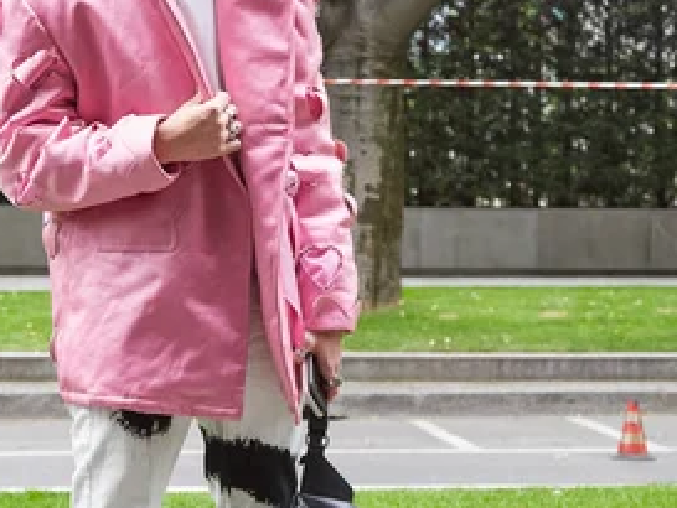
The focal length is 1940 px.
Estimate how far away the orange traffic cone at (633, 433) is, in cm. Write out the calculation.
Edges: (633, 401), (633, 459)
Real span ~ 27.9 cm
Span in the image = 459 - 401 = 58 px
Depth = focal length * real span / span in the image = 1940 * 27.9 / 58 = 933.2 cm
